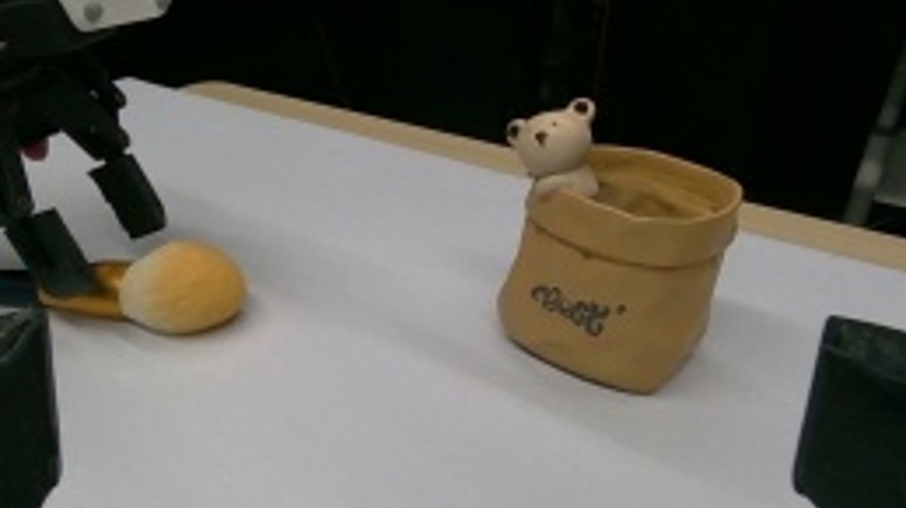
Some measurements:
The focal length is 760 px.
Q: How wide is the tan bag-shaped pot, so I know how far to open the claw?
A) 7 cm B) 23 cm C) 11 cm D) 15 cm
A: A
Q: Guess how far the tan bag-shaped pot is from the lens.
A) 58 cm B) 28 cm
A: B
